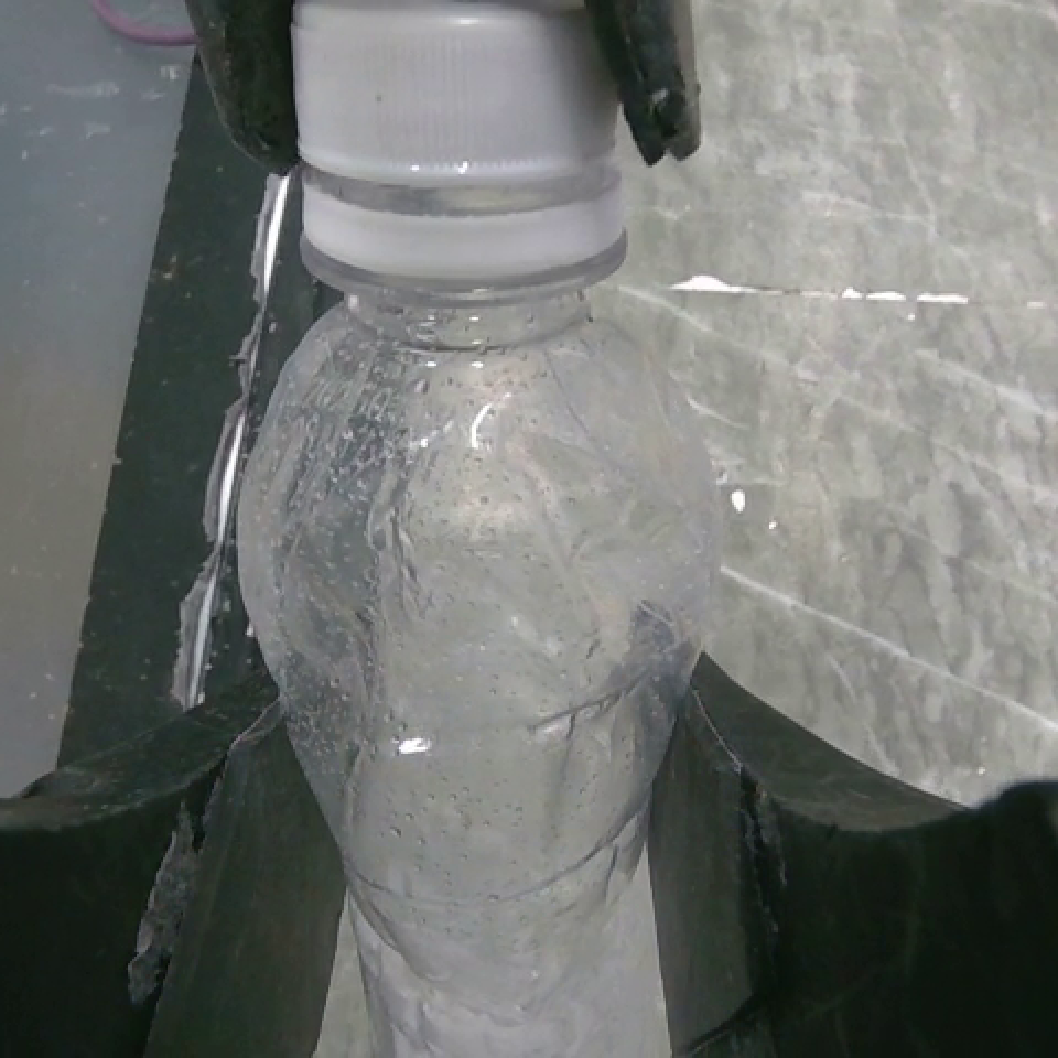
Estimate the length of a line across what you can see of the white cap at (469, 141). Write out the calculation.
Physical span ~ 2.7 cm
Endpoints: (300, 141), (613, 141)
Span in pixels = 613 - 300 = 313 px
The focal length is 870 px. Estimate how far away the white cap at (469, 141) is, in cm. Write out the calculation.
Distance = focal length * physical span / span in pixels = 870 * 2.7 / 313 = 7.5 cm
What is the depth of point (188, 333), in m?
0.36
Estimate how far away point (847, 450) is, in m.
0.32
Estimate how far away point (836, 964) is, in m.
0.06
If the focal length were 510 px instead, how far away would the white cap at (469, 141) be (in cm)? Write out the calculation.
Distance = focal length * physical span / span in pixels = 510 * 2.7 / 313 = 4.4 cm
